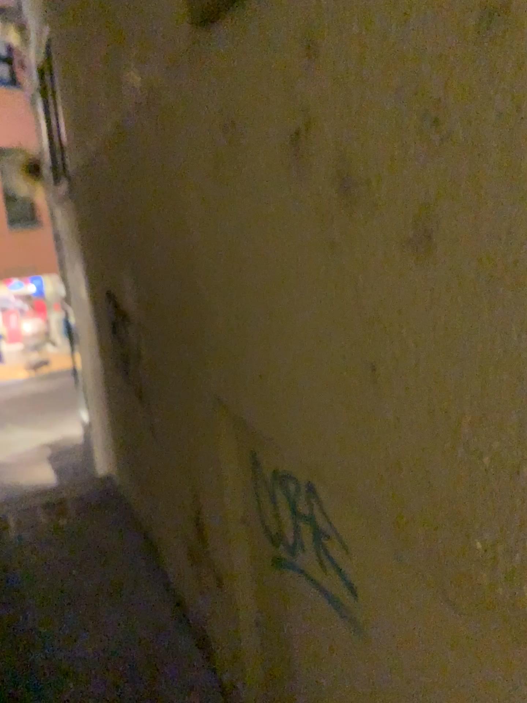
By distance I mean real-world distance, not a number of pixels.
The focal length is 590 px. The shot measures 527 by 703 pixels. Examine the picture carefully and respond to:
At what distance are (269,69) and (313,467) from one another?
962 mm

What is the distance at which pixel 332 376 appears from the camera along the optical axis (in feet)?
4.30

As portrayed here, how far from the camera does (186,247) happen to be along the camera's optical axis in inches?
85.0

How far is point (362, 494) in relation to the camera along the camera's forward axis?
1309mm

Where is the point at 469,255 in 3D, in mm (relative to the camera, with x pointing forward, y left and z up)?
(860, -300, 128)

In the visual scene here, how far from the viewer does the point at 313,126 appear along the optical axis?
120 cm

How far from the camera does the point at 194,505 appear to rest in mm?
2904

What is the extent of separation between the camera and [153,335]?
2.97 meters

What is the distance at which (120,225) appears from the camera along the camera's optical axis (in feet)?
10.8

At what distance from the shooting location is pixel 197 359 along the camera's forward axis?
2307 mm

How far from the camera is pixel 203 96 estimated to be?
1.75 meters

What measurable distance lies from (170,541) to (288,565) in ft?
5.70

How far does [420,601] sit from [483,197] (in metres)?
0.86

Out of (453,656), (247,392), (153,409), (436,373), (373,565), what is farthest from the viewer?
(153,409)

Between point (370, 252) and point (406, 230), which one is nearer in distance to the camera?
point (406, 230)

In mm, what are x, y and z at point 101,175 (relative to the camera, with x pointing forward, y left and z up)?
(3611, 979, 1023)

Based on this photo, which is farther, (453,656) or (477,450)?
(453,656)

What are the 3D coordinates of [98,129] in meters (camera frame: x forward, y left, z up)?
(3.37, 0.93, 1.22)

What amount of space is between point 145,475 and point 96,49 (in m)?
2.64

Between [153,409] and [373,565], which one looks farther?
[153,409]

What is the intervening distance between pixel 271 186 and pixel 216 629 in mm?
2219

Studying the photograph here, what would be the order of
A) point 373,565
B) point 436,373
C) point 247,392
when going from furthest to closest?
1. point 247,392
2. point 373,565
3. point 436,373

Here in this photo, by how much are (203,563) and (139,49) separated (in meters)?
2.32
